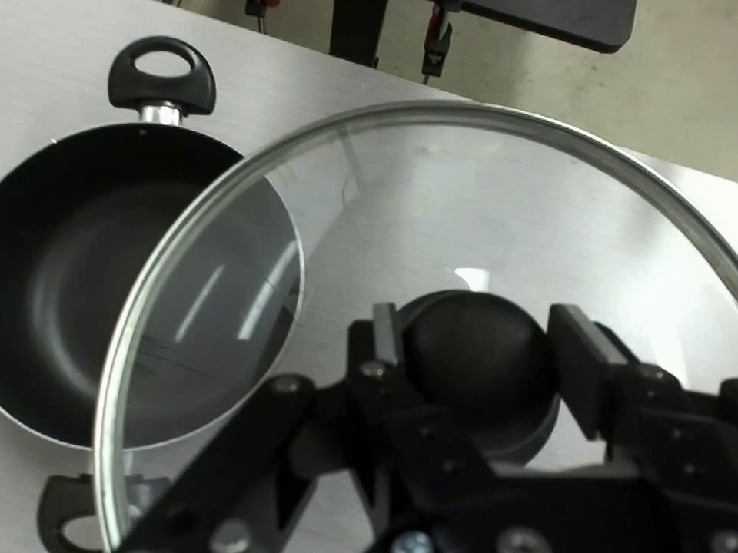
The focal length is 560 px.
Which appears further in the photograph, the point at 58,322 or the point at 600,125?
the point at 600,125

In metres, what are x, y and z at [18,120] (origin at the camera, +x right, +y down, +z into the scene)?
(-0.328, -0.147, 0.531)

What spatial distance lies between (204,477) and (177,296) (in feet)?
0.417

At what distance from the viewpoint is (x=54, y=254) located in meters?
0.469

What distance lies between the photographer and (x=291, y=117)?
56.4 cm

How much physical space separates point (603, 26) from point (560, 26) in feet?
0.150

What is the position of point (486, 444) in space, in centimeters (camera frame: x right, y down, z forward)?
(3.0, 4.4, 14.6)

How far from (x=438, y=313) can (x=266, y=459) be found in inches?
3.02

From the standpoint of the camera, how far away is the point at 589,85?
1.506 metres

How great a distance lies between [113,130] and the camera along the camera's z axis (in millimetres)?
429

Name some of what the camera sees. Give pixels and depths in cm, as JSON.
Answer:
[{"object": "knob", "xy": [473, 365], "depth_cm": 15.2}]

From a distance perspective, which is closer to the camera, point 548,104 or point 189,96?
point 189,96

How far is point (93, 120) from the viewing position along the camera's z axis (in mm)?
539

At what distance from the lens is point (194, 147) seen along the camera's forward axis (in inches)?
17.59

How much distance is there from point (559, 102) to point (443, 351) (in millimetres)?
1495

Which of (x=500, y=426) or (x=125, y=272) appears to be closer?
(x=500, y=426)

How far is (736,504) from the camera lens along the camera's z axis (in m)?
0.080

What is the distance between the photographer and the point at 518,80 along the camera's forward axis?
1.486 m
